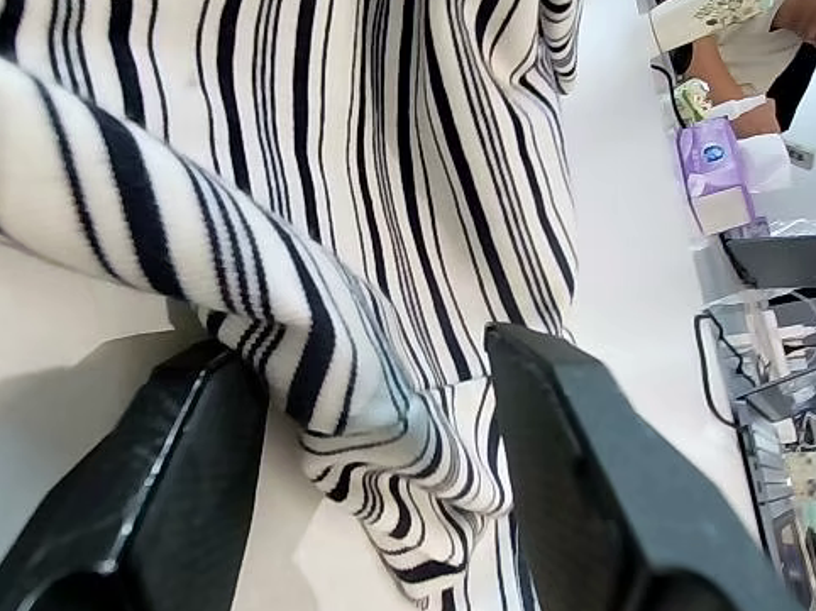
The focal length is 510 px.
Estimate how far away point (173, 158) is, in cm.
7.0
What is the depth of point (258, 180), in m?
0.11
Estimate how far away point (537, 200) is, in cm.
15.4
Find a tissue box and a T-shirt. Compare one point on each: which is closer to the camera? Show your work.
Tissue box: at (715, 178), depth: about 68.5 cm
T-shirt: at (755, 51), depth: about 116.7 cm
Comparison: 68.5 < 116.7
Closer: tissue box
